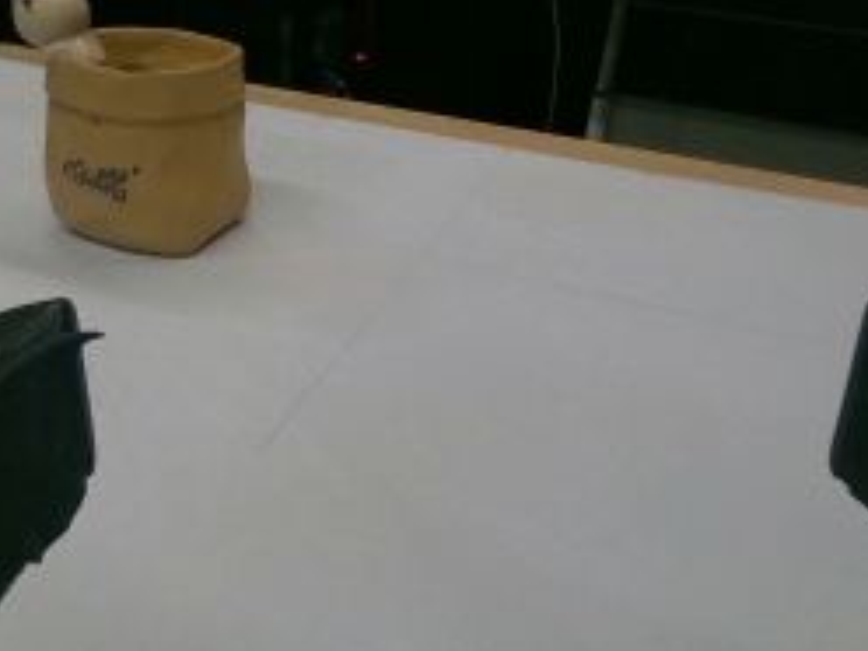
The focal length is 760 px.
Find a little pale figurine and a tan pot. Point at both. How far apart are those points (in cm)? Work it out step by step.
Little pale figurine: pixel (50, 8), depth ≈ 28.0 cm
Tan pot: pixel (145, 148), depth ≈ 29.0 cm
Difference in the image plane ≈ 5.9 cm
Depth difference = 29.0 - 28.0 = 1.0 cm
Distance = √(difference in the image plane² + depth difference²) = √(5.9² + 1.0²) = 6.0 cm
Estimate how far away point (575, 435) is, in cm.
23.3
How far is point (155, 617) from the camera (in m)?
0.172
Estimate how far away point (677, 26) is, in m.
1.573
